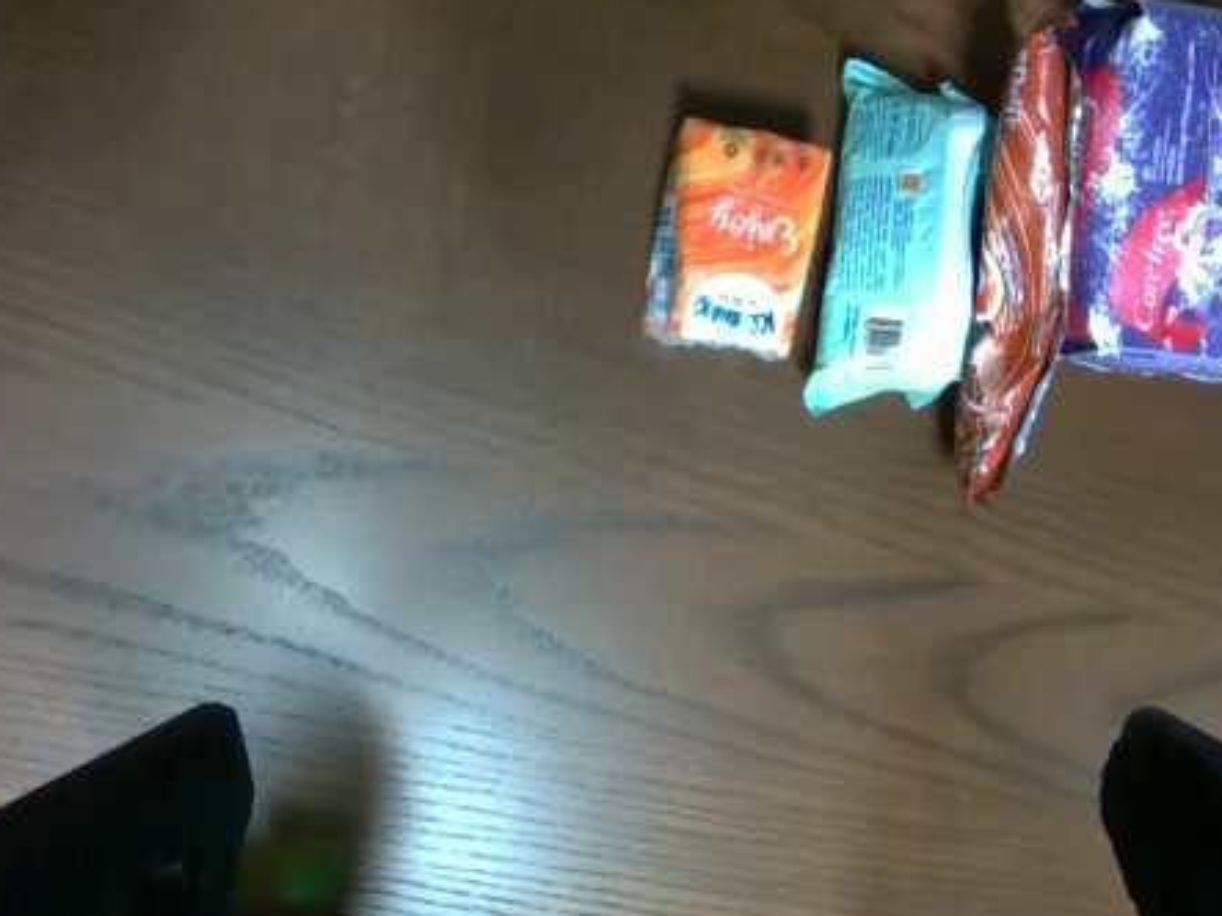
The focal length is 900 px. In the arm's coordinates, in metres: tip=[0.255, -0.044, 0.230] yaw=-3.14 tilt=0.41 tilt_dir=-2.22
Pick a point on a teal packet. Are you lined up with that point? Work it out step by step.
Teal packet: at (897, 299)
Going straight down, the gripper lands at: (505, 443)
Offset right in the picture ≈ 0.133 m
Offset up in the picture ≈ 0.054 m
Picture right, in the arm's axes = (cos(yaw), sin(yaw)) = (cos(-3.14), sin(-3.14)) = (-1.000, -0.002)
Picture up, in the arm's axes = (-sin(yaw), cos(yaw)) = (0.002, -1.000)
Move = offset right * picture right + offset up * picture up = 0.133 * (-1.000, -0.002) + 0.054 * (0.002, -1.000) = (-0.133, -0.054) m
New position = tip + move = (0.255, -0.044) + (-0.133, -0.054) = (0.122, -0.098) m
Length of the move = sqrt((-0.133)^2 + (-0.054)^2) = 0.144 m
Lined up (within 0.02 m)? 0.144 >= 0.02, so no
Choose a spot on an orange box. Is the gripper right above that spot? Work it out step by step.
Orange box: at (743, 194)
Going straight down, the gripper lands at: (505, 443)
Offset right in the picture ≈ 0.077 m
Offset up in the picture ≈ 0.088 m
Picture right, in the arm's axes = (cos(yaw), sin(yaw)) = (cos(-3.14), sin(-3.14)) = (-1.000, -0.002)
Picture up, in the arm's axes = (-sin(yaw), cos(yaw)) = (0.002, -1.000)
Move = offset right * picture right + offset up * picture up = 0.077 * (-1.000, -0.002) + 0.088 * (0.002, -1.000) = (-0.077, -0.088) m
New position = tip + move = (0.255, -0.044) + (-0.077, -0.088) = (0.178, -0.132) m
Length of the move = sqrt((-0.077)^2 + (-0.088)^2) = 0.117 m
Lined up (within 0.02 m)? 0.117 >= 0.02, so no
